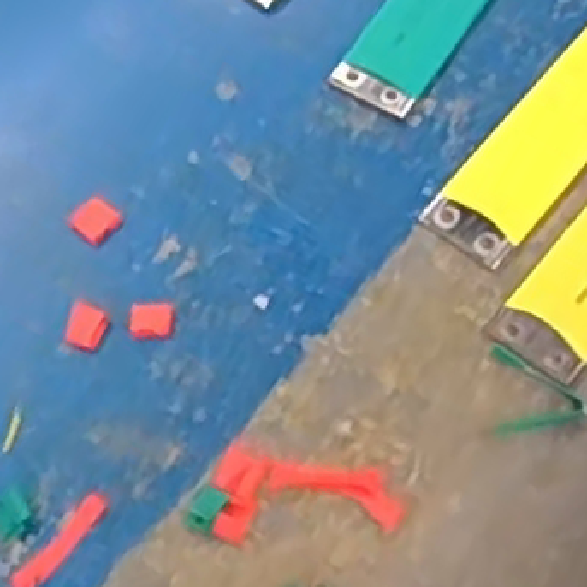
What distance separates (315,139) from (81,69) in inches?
8.39

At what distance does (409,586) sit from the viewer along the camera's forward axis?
0.819m

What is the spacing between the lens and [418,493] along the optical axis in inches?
33.78

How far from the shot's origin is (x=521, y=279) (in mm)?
924

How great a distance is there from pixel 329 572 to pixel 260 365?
16.8cm

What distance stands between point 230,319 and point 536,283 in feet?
0.789

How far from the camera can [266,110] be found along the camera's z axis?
1020 millimetres

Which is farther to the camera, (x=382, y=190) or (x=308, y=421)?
(x=382, y=190)

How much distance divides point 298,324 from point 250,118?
198 millimetres

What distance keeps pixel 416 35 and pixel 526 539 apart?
46.0cm

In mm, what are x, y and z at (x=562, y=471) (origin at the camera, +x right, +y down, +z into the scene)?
(194, 128, 858)

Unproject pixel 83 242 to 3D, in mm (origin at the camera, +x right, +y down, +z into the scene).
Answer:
(-169, -42, 961)

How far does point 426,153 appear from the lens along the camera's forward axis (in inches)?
39.18

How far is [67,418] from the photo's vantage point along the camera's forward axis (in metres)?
0.901

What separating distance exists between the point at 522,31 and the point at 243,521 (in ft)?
1.631

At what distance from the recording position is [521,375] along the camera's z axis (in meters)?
0.894

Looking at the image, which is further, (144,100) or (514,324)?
(144,100)

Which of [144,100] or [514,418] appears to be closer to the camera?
[514,418]

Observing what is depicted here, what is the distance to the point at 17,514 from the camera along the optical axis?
0.872 metres

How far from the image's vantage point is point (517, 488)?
857 mm

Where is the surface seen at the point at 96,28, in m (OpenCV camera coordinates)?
(-0.173, -0.234, 1.044)
